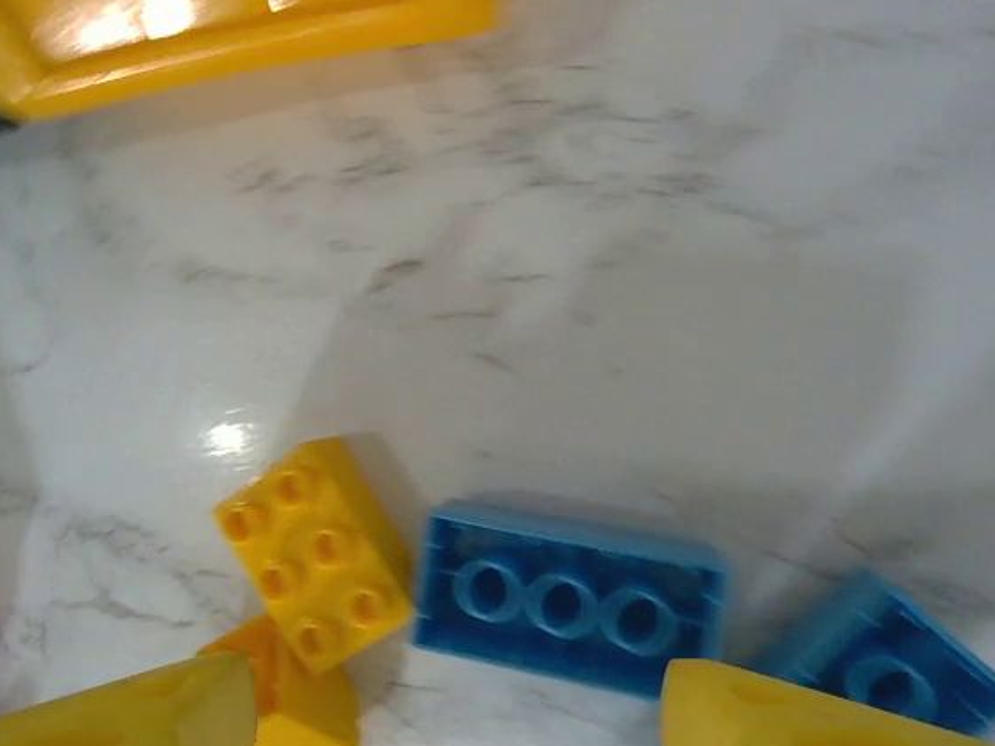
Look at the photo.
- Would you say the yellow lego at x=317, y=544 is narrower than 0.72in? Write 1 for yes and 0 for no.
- 0
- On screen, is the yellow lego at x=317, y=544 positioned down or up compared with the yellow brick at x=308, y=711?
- Up
